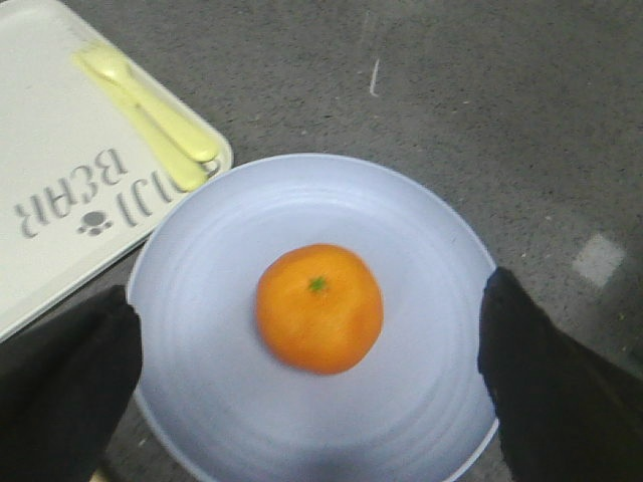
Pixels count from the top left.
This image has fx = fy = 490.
**Question:** what is distance of pixel (79, 358) to the camera
Measure in millimeters. Tell me briefly.
**Answer:** Estimated at 78 millimetres.

**Question:** What is the distance between the camera and pixel (520, 96)? Measure in millimeters. Answer in a sentence.
**Answer:** That's 429 millimetres.

**Question:** Tell me: pixel (2, 368) or pixel (435, 272), which is nearer the camera? Tell me briefly.
**Answer:** Closer: pixel (2, 368)

